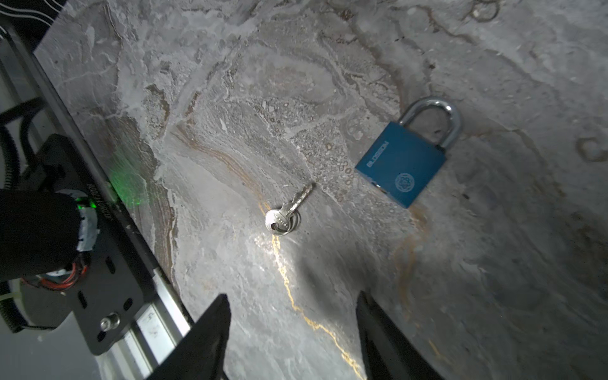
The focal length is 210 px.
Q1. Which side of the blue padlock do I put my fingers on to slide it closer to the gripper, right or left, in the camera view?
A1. right

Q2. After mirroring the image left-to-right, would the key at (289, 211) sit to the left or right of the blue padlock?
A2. right

